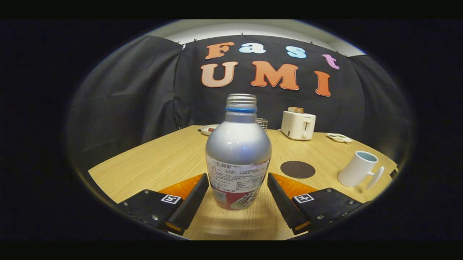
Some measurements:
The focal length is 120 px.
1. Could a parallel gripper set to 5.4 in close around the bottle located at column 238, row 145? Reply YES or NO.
YES
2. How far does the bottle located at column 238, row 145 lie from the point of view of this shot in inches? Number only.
4.3
